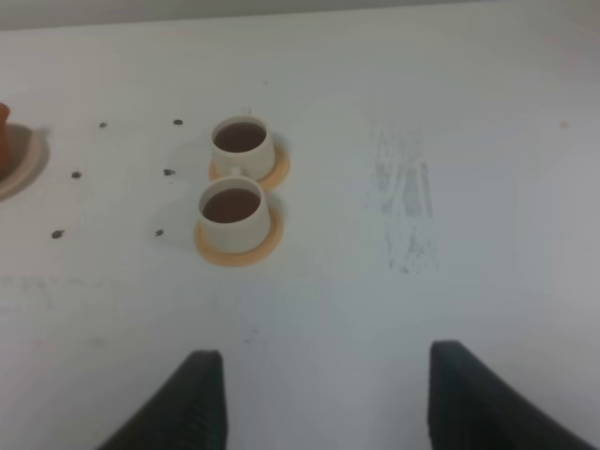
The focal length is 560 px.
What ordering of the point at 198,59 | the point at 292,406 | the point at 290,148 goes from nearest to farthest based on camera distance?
the point at 292,406 < the point at 290,148 < the point at 198,59

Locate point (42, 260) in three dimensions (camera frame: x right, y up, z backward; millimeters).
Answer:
(-211, -26, -471)

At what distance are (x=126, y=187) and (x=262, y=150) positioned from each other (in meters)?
0.136

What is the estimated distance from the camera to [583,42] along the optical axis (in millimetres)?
597

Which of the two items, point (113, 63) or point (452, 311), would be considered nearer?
point (452, 311)

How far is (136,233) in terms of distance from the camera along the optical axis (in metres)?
0.481

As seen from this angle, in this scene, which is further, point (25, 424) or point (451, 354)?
point (25, 424)

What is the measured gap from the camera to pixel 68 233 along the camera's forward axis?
1.601 ft

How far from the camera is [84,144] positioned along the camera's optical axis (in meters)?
0.565

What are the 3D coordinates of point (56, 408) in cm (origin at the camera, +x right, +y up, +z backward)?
(-16.2, -12.1, -38.4)

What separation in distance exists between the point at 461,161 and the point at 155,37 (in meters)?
0.406

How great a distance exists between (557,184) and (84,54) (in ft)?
1.758

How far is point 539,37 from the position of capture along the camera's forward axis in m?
0.611

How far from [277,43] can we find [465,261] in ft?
1.177

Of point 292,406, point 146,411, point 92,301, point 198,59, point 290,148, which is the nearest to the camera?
point 146,411

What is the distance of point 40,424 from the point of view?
0.378 meters

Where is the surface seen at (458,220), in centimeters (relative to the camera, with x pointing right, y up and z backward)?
(13.0, 0.7, -45.7)

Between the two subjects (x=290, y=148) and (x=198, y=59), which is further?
(x=198, y=59)

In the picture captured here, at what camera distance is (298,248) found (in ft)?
1.489

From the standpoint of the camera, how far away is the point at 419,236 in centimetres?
45.0

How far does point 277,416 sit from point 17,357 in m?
0.197

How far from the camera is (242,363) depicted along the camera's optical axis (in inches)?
15.46

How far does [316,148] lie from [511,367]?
25.9cm
